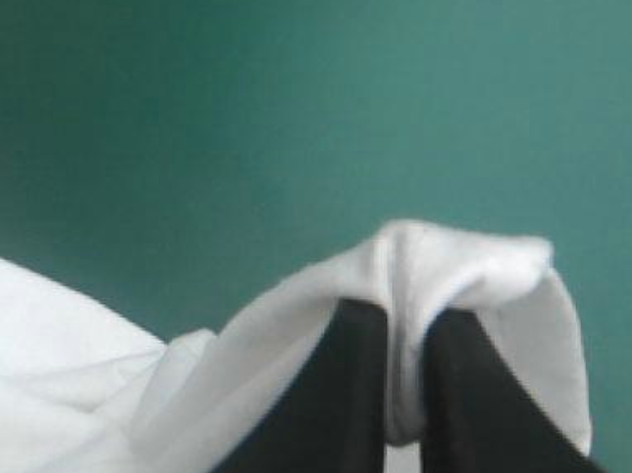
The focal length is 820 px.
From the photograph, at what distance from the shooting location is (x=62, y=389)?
0.780ft

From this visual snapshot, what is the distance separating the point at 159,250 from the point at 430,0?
0.11 meters

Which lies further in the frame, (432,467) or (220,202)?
(220,202)

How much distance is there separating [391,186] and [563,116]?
0.06m

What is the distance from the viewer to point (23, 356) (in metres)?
0.24

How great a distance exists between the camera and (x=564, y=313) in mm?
230

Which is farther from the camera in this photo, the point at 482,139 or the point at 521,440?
the point at 482,139

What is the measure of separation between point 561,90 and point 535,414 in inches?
6.93

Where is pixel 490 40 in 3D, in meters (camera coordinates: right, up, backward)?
(0.055, 0.061, -0.248)

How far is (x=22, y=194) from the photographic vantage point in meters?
0.25

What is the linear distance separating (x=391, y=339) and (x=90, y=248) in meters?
0.16

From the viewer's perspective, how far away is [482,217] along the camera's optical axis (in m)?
0.24

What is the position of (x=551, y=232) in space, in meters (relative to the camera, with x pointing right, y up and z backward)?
(0.069, 0.001, -0.236)

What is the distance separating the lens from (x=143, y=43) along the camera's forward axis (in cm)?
25.8

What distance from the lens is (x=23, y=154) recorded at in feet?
0.84

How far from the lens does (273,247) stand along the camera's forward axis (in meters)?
0.24

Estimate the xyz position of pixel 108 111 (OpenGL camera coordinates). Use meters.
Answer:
(-0.063, 0.039, -0.255)

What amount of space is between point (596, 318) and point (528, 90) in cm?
7.1

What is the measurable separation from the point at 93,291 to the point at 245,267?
0.143 ft

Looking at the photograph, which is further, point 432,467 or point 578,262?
point 578,262

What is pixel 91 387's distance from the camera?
238 millimetres
